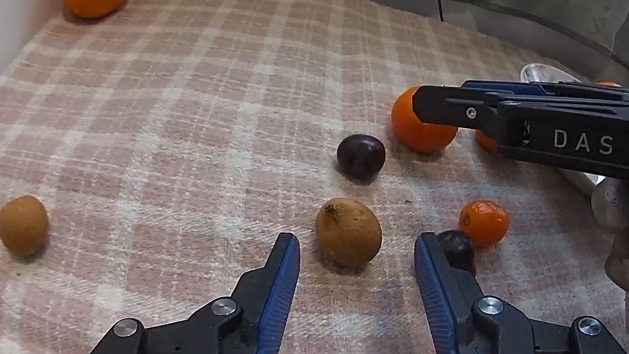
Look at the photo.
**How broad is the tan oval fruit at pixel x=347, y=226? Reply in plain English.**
It measures about 0.029 metres.

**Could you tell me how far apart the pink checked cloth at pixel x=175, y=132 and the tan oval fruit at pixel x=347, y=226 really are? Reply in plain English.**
~0.102 metres

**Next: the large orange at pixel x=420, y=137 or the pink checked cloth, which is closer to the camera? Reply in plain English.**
The pink checked cloth, I think.

